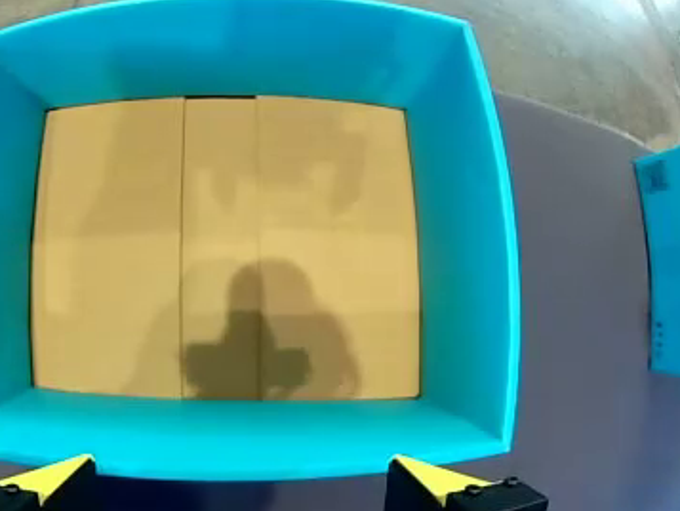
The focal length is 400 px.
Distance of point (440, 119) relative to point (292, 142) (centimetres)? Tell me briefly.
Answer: Taking depth into account, point (292, 142) and point (440, 119) are 13.3 centimetres apart.
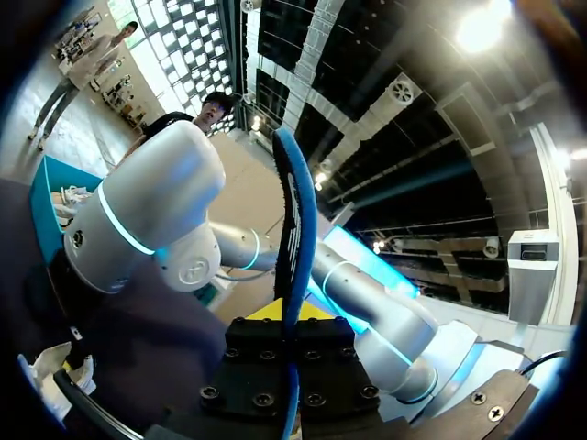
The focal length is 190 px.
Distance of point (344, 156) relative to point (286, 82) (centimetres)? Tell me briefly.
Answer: Taking depth into account, point (286, 82) and point (344, 156) are 305.8 centimetres apart.
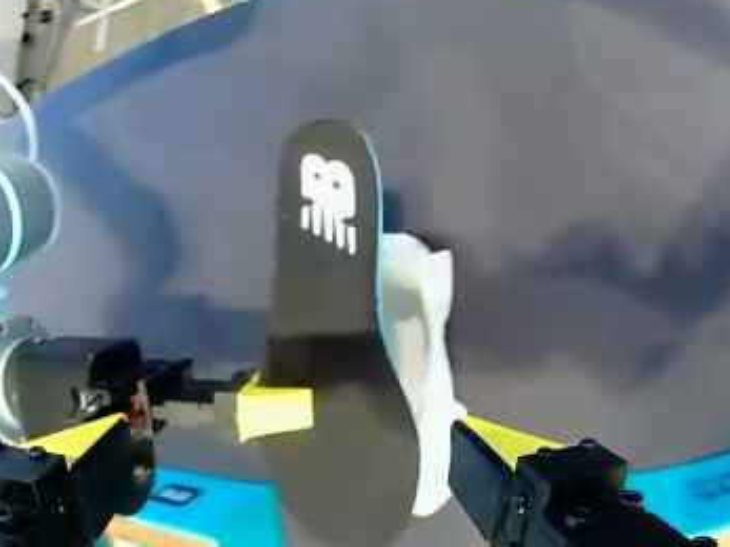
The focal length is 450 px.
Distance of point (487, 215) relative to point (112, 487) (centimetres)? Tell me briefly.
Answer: Taking depth into account, point (112, 487) and point (487, 215) are 42.0 centimetres apart.
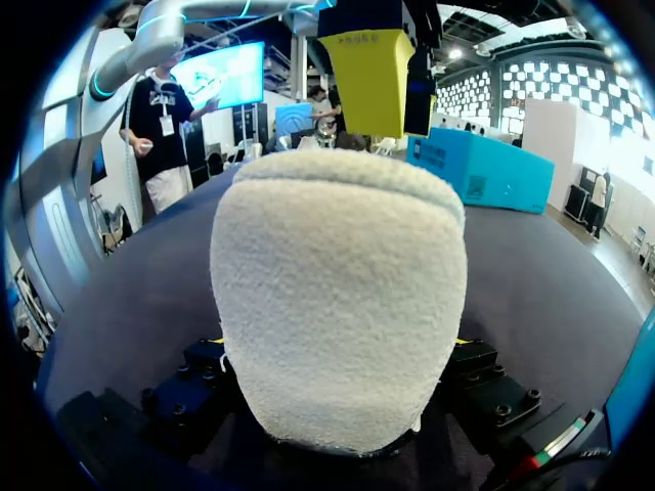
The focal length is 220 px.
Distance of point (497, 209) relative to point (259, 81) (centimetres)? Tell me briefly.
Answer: Taking depth into account, point (259, 81) and point (497, 209) are 196.7 centimetres apart.
